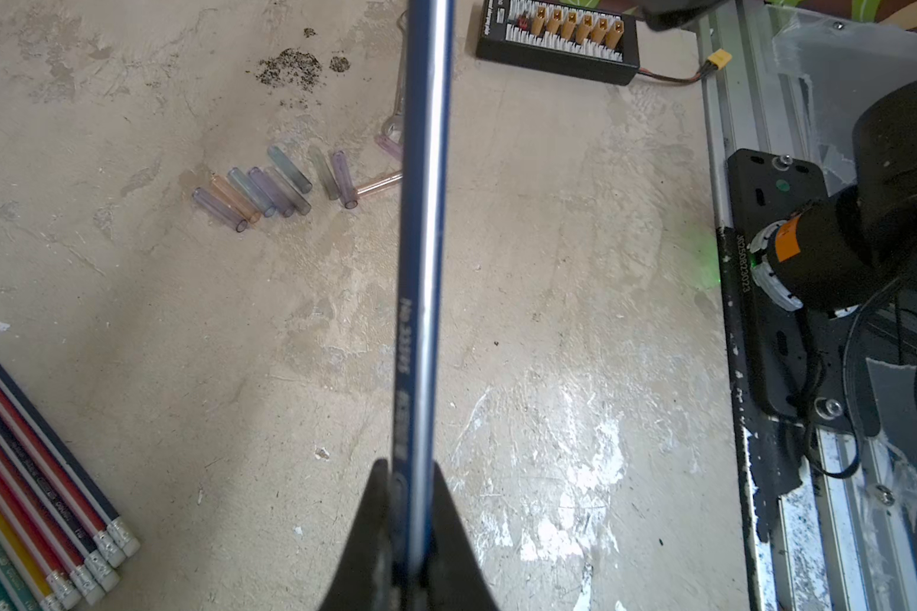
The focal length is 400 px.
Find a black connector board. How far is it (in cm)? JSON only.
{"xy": [522, 39], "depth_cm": 35.6}
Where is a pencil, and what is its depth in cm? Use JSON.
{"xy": [121, 533], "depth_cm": 21.7}
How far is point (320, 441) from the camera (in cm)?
24.2
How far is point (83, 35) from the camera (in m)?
0.36
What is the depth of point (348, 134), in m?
0.33
